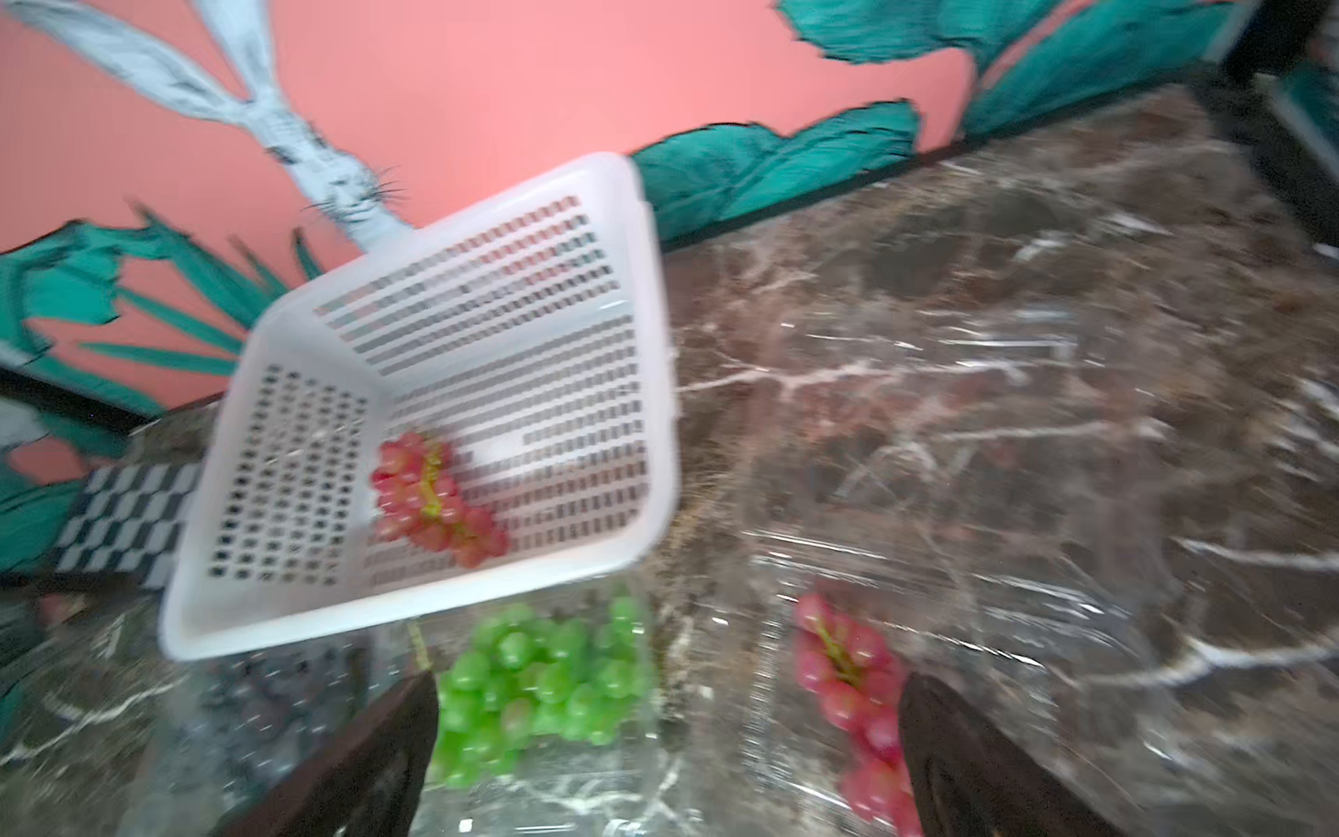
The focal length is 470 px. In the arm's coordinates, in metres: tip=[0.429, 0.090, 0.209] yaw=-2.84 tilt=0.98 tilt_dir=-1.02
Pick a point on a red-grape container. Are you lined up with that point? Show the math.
Red-grape container: pixel (946, 495)
Where the gripper would land if lowered vertically: (783, 693)
Error right in the image ~ 0.101 m
Error up in the image ~ 0.095 m
Image right, in the arm's axes = (cos(yaw), sin(yaw)) = (cos(-2.84), sin(-2.84)) = (-0.955, -0.297)
Image up, in the arm's axes = (-sin(yaw), cos(yaw)) = (0.297, -0.955)
Move = error right * image right + error up * image up = 0.101 * (-0.955, -0.297) + 0.095 * (0.297, -0.955) = (-0.068, -0.121) m
New position = tip + move = (0.429, 0.090) + (-0.068, -0.121) = (0.361, -0.031) m
Length of the move = sqrt((-0.068)**2 + (-0.121)**2) = 0.139 m
Lined up (within 0.02 m)? 0.139 >= 0.02, so no
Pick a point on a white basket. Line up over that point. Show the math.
White basket: pixel (490, 335)
Where the gripper would land if lowered vertically: (783, 693)
Error right in the image ~ -0.223 m
Error up in the image ~ 0.257 m
Image right, in the arm's axes = (cos(yaw), sin(yaw)) = (cos(-2.84), sin(-2.84)) = (-0.955, -0.297)
Image up, in the arm's axes = (-sin(yaw), cos(yaw)) = (0.297, -0.955)
Move = error right * image right + error up * image up = -0.223 * (-0.955, -0.297) + 0.257 * (0.297, -0.955) = (0.289, -0.179) m
New position = tip + move = (0.429, 0.090) + (0.289, -0.179) = (0.718, -0.089) m
Length of the move = sqrt(0.289**2 + (-0.179)**2) = 0.340 m
Lined up already (within 0.02 m)? 0.340 >= 0.02, so no
